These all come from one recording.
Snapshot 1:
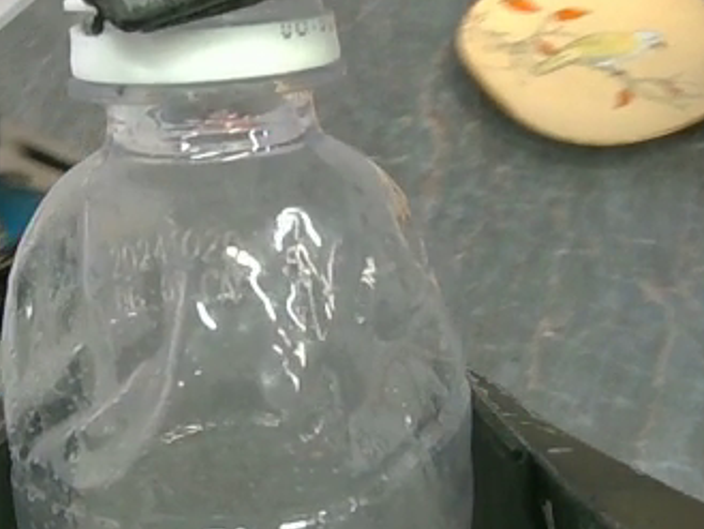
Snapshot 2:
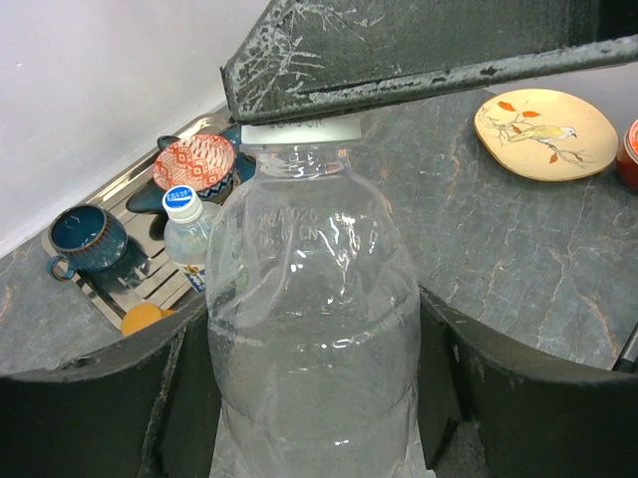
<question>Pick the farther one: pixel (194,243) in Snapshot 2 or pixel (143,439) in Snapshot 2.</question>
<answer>That's pixel (194,243) in Snapshot 2.</answer>
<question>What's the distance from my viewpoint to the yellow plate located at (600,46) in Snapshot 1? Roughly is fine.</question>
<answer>Approximately 67 cm.</answer>
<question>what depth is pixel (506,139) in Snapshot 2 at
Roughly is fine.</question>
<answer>About 60 cm from the camera.</answer>
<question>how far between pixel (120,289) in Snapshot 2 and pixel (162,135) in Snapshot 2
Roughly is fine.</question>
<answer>I get 25 cm.</answer>
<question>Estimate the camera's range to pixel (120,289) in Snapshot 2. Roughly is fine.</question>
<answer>Approximately 52 cm.</answer>
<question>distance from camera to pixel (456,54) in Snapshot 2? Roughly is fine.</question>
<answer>8 cm.</answer>
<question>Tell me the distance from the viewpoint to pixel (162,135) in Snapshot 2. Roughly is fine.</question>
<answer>62 cm, roughly.</answer>
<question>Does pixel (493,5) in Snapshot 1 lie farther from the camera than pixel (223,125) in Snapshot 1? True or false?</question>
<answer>true</answer>
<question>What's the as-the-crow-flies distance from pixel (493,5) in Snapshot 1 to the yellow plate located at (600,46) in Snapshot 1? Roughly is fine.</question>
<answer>~9 cm</answer>
